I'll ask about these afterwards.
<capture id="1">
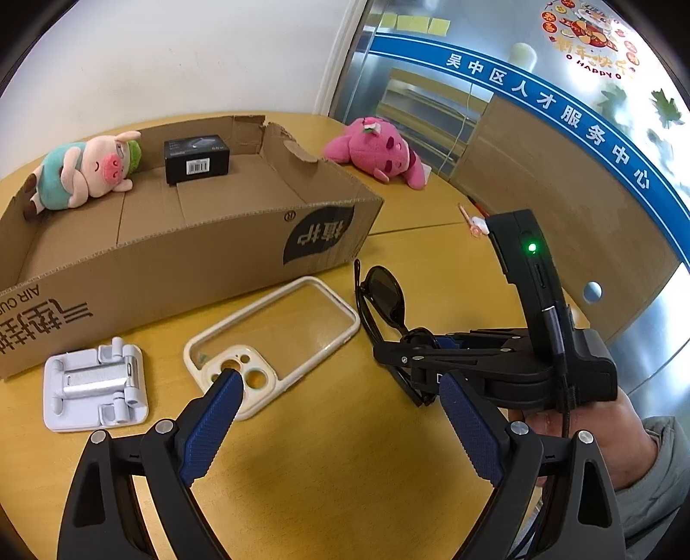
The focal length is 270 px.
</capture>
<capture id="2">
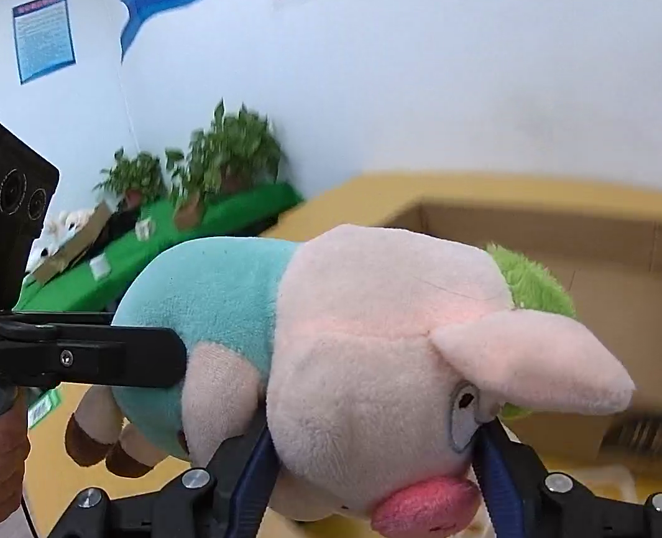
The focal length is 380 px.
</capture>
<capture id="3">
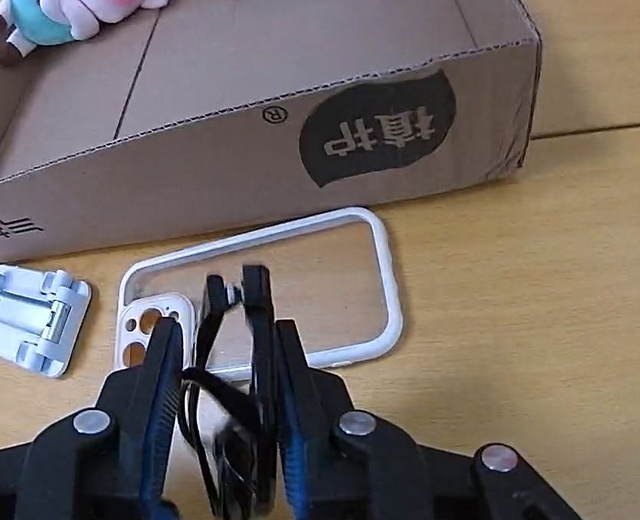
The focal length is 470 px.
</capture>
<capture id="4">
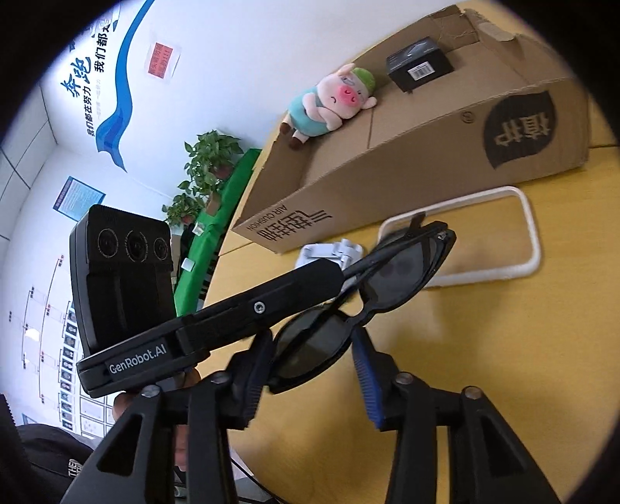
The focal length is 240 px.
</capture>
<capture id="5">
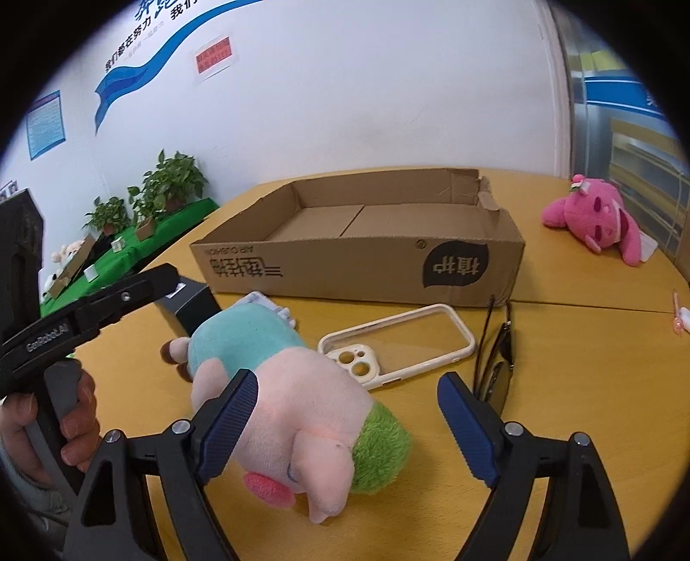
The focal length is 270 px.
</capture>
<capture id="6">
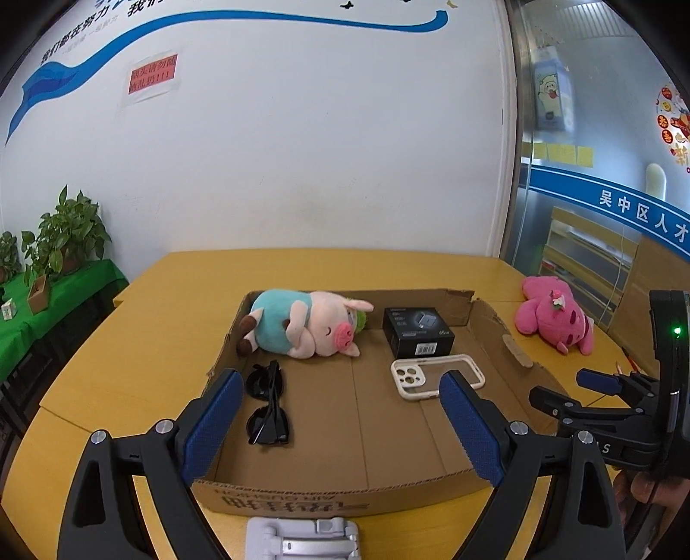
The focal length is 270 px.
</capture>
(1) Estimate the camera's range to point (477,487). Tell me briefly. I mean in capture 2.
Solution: Depth: 90 mm.
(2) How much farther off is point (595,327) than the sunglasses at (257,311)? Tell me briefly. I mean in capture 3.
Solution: Looks like 57 mm.
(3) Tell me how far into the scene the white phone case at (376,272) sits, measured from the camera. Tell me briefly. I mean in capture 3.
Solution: Approximately 219 mm.
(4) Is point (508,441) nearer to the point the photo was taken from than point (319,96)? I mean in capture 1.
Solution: yes
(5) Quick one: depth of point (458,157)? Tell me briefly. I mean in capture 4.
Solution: 131 mm, roughly.
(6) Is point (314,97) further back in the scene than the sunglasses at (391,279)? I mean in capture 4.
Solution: yes
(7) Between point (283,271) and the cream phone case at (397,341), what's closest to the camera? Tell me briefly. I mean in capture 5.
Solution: The cream phone case at (397,341) is in front.
